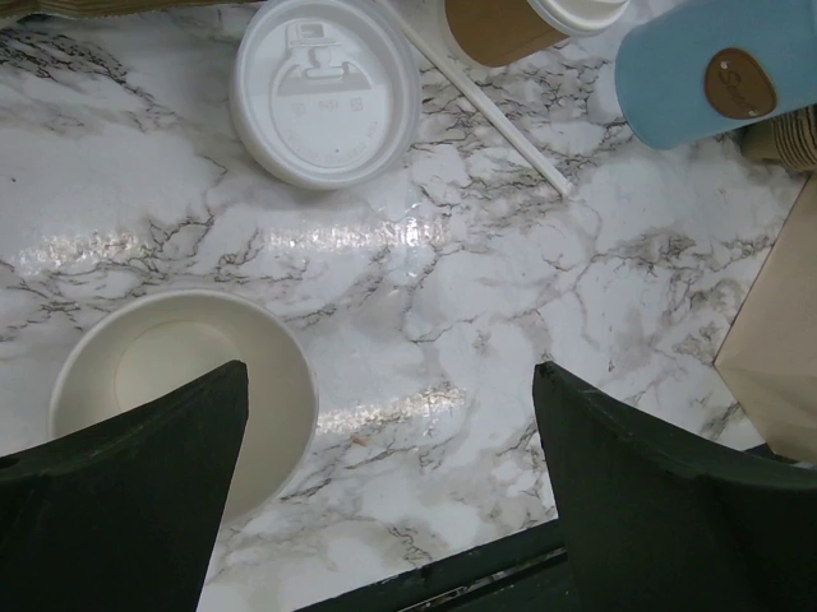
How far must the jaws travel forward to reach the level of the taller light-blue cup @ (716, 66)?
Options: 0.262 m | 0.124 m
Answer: 0.262 m
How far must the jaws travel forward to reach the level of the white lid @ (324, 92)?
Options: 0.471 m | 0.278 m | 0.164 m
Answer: 0.164 m
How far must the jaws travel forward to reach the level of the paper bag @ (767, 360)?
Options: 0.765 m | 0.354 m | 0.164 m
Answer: 0.164 m
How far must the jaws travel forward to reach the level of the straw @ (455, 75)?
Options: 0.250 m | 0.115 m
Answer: 0.250 m
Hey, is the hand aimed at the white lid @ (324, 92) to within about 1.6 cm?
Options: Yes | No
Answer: No
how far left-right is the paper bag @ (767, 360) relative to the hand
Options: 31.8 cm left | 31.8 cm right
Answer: 31.8 cm right
